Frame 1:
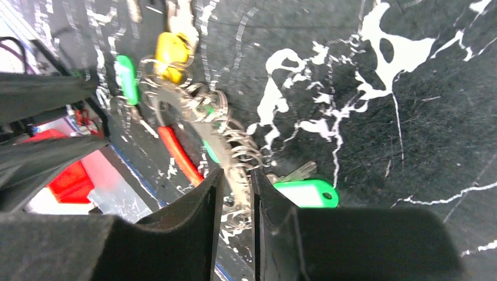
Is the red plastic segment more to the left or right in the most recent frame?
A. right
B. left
B
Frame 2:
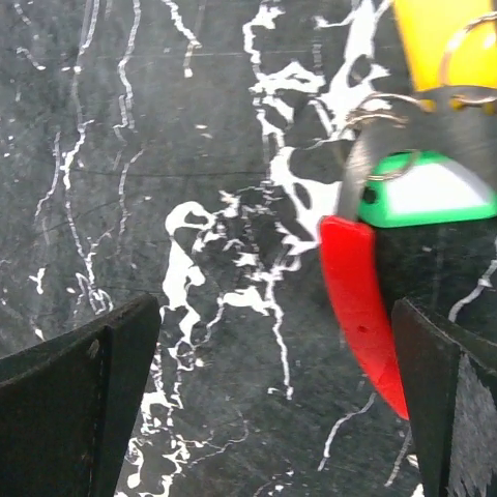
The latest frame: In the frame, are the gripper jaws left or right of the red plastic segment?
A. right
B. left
B
